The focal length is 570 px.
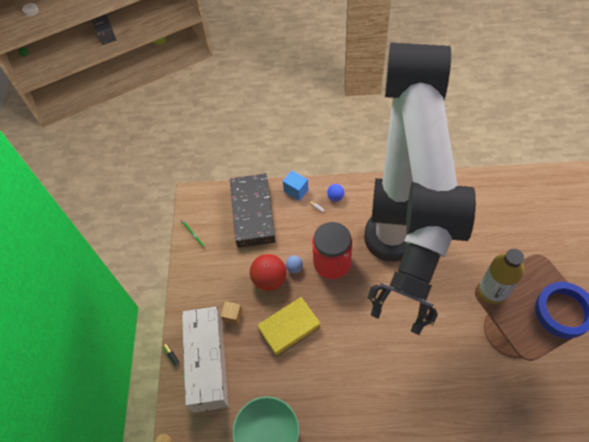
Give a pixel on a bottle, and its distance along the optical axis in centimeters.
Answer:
(502,276), 99.2 centimeters

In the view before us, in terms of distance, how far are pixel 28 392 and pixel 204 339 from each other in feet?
1.629

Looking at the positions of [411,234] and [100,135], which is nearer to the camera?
[411,234]

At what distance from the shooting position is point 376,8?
7.321ft

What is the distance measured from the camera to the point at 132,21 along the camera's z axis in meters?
2.649

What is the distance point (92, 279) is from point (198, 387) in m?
0.779

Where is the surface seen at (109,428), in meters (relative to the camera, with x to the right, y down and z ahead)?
(-0.593, 0.666, 1.824)

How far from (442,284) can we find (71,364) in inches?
40.22

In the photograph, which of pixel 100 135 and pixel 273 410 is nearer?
pixel 273 410

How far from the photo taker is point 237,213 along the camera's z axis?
134.5cm

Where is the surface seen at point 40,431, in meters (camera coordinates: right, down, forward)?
(-0.615, 0.508, 1.372)

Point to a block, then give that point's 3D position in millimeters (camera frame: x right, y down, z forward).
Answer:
(295, 185), at (3, -85, 1361)

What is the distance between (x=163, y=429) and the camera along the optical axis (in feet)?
3.747

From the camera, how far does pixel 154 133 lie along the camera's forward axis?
8.559 ft

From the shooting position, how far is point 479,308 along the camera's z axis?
1.234 metres

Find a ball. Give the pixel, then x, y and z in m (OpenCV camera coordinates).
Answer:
[294,264], at (-0.001, 0.098, 1.269)

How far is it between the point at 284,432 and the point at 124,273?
1.329 meters

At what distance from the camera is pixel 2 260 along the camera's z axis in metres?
1.245

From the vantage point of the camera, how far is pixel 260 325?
1213 mm

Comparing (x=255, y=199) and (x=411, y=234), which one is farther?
(x=255, y=199)
